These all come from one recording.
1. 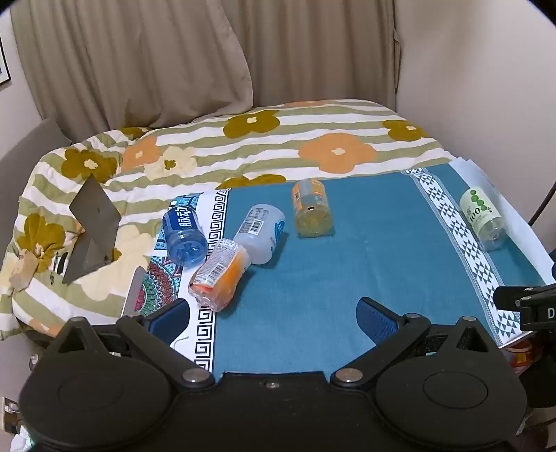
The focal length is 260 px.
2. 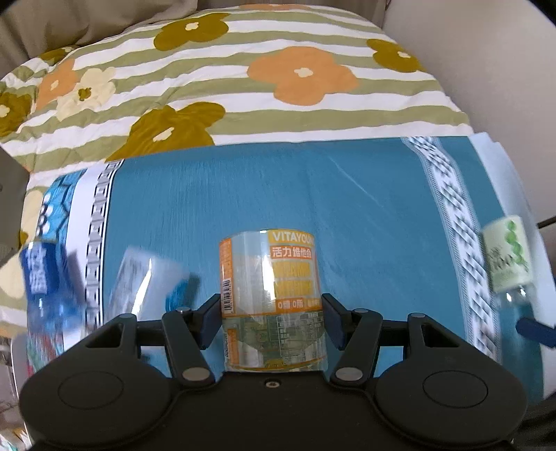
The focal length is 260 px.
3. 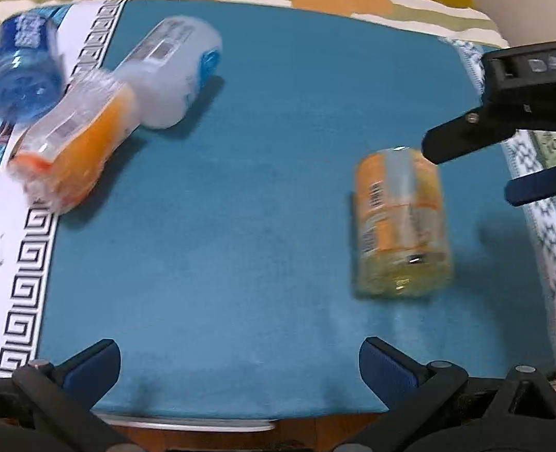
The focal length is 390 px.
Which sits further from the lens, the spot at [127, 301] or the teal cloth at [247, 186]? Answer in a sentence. My answer is the teal cloth at [247, 186].
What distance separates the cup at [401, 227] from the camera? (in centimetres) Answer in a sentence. I'd say 21.2 cm.
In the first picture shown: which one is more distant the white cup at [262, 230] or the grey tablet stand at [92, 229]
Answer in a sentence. That's the grey tablet stand.
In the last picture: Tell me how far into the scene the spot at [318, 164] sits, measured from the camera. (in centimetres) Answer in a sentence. I'd estimate 28.9 cm.
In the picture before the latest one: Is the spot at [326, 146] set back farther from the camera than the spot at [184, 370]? Yes.
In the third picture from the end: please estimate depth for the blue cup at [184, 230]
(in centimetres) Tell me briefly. Around 37.4 cm.
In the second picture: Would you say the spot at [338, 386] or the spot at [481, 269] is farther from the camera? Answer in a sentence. The farther one is the spot at [481, 269].
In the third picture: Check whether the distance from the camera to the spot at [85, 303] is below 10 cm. No.
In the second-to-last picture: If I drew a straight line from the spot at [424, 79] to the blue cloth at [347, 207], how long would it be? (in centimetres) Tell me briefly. Roughly 68.3 cm.
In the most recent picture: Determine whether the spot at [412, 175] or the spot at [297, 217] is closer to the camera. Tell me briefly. The spot at [412, 175], I think.
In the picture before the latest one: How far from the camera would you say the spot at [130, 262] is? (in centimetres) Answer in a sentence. The spot at [130, 262] sits about 18.1 cm away.
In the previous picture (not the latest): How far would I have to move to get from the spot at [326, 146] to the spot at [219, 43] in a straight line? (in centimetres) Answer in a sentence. It's about 63.0 cm.
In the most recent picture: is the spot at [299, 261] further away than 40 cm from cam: No.
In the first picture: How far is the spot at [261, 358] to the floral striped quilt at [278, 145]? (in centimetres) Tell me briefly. Roughly 85.5 cm.
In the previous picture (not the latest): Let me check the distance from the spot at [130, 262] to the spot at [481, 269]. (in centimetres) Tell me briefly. approx 38.4 cm
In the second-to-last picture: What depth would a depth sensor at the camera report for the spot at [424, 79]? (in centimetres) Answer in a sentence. It's about 58.1 cm away.
